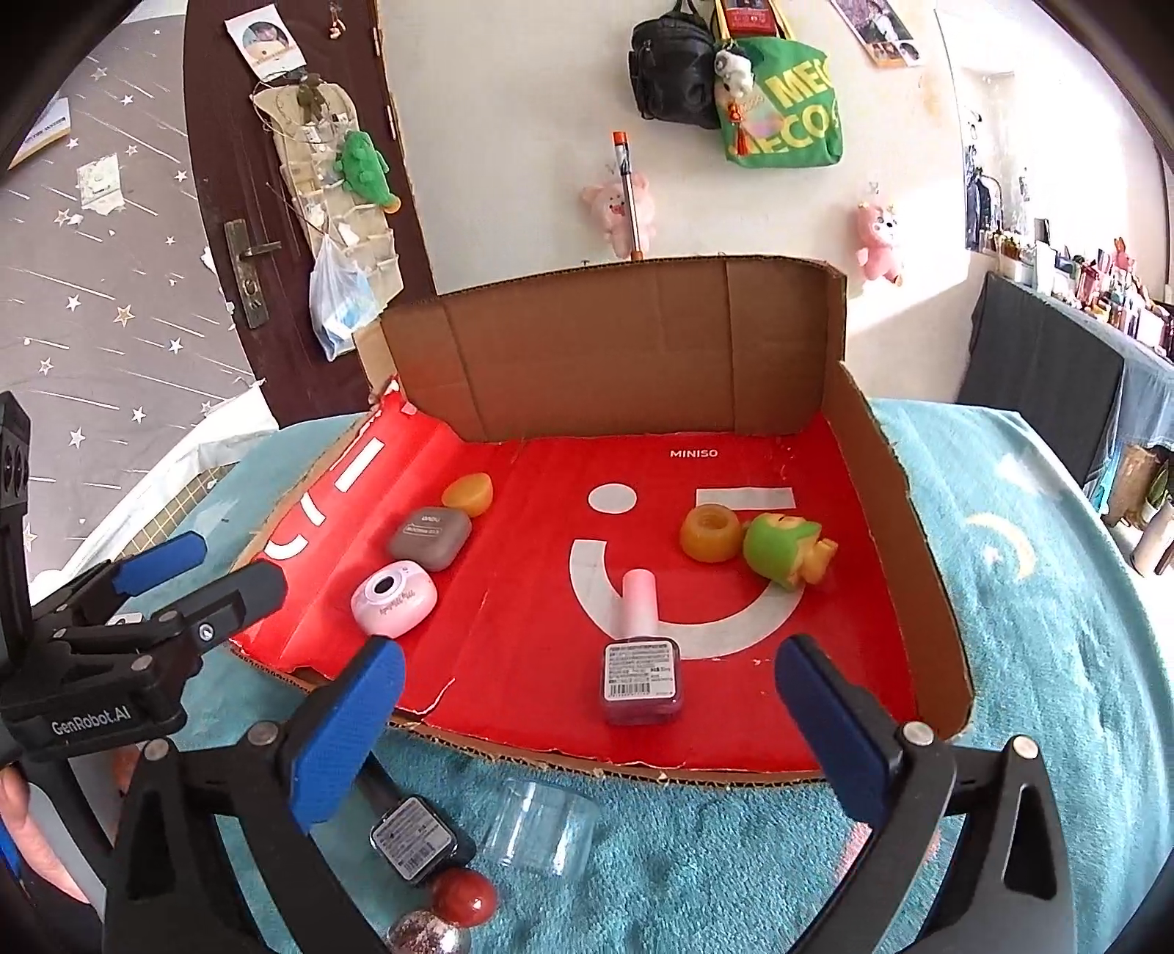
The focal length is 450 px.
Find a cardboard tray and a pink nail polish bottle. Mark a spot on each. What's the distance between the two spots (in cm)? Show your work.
Cardboard tray: pixel (670, 346), depth ≈ 30.2 cm
Pink nail polish bottle: pixel (642, 664), depth ≈ 18.2 cm
Difference across the image ≈ 18.6 cm
Depth difference = 30.2 - 18.2 = 12.0 cm
Total distance = √(difference across the image² + depth difference²) = √(18.6² + 12.0²) = 22.1 cm
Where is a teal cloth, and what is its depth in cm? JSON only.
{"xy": [690, 866], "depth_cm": 13.0}
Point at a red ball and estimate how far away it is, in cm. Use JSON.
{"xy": [458, 886], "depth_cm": 11.8}
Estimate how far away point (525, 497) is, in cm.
31.7
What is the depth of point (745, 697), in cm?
18.0
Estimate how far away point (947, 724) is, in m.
0.099
